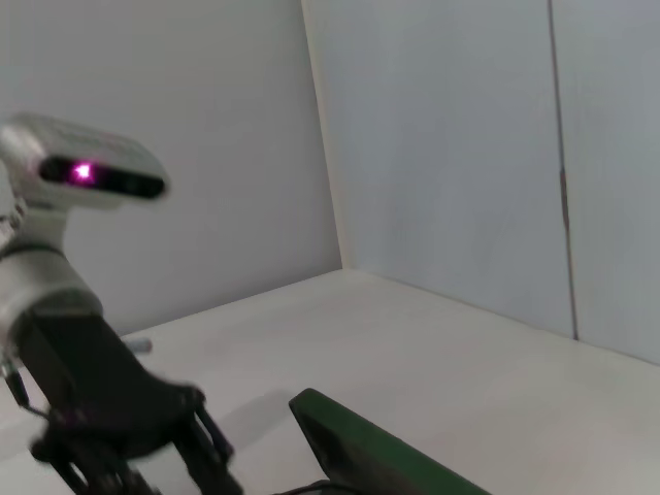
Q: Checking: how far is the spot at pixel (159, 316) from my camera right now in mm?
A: Roughly 745 mm
